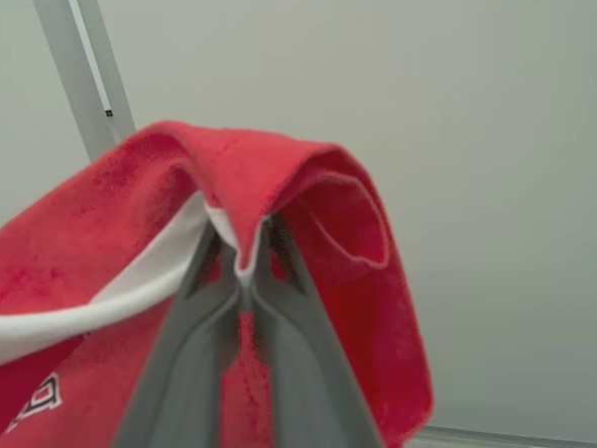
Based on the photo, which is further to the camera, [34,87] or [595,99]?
[34,87]

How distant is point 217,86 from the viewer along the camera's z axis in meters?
0.564

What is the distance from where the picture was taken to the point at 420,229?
614mm

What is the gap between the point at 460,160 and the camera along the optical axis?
0.565 metres

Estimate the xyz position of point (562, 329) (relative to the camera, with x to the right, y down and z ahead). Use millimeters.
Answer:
(309, 123, 650)

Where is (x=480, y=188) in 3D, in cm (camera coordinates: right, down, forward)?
(19.6, -4.0, 57.6)

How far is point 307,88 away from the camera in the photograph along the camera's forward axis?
548 millimetres

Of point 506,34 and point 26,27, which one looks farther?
point 26,27

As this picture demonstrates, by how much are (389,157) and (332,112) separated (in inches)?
3.24

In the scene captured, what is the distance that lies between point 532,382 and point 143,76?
24.53 inches

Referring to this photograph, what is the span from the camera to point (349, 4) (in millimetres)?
498

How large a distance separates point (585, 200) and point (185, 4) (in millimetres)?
474

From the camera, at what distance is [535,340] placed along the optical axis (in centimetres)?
66.5

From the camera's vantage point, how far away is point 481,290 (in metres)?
0.642

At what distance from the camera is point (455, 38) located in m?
0.502

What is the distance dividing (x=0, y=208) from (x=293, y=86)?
0.501 metres

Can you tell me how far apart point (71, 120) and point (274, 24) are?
0.994ft

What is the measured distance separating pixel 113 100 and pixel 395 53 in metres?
0.340

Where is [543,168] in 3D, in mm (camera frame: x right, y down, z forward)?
(251, -59, 555)

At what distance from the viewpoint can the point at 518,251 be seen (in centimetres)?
60.8

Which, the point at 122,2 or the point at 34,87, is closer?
the point at 122,2
